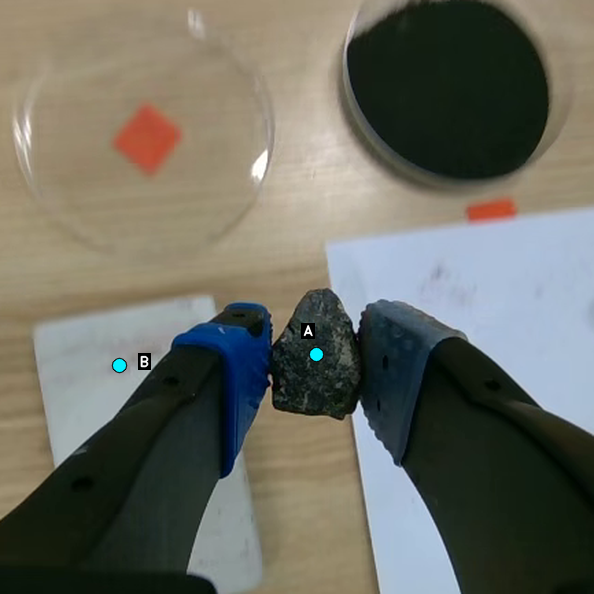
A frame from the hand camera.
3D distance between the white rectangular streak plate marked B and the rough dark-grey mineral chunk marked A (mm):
77
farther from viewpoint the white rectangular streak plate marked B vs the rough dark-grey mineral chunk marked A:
white rectangular streak plate
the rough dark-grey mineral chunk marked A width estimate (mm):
21
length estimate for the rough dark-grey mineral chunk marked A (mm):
31
